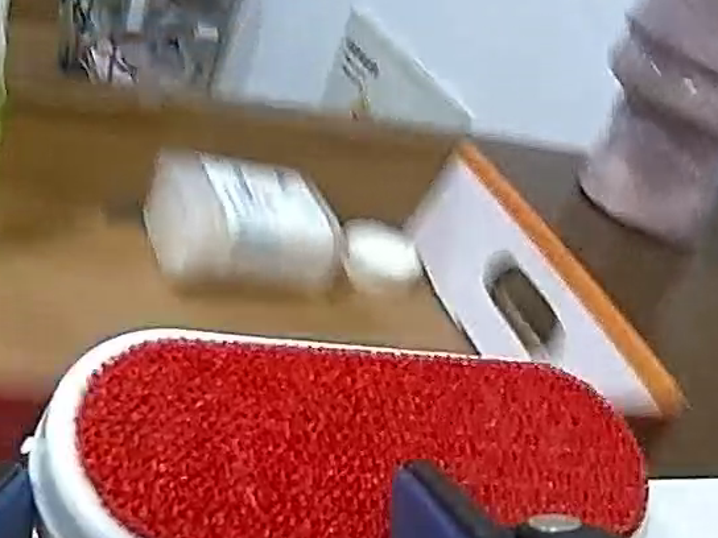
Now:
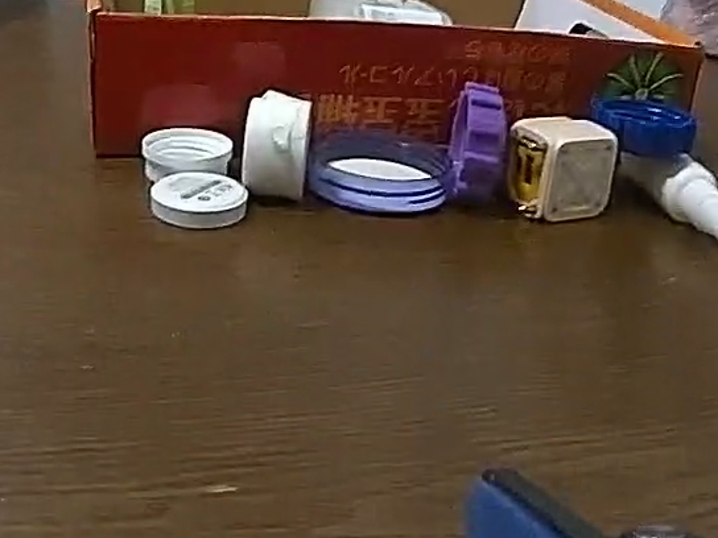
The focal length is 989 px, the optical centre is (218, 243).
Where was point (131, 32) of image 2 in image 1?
out of view
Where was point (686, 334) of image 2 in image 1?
out of view
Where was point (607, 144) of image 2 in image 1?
out of view
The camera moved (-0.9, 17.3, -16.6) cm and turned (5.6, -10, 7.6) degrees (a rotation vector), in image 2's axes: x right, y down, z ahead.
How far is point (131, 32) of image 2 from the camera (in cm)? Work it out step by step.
In image 1: out of view, so can't triangulate
Depth: about 44.0 cm
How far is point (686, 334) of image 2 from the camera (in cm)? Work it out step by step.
In image 1: out of view, so can't triangulate
Depth: about 33.9 cm
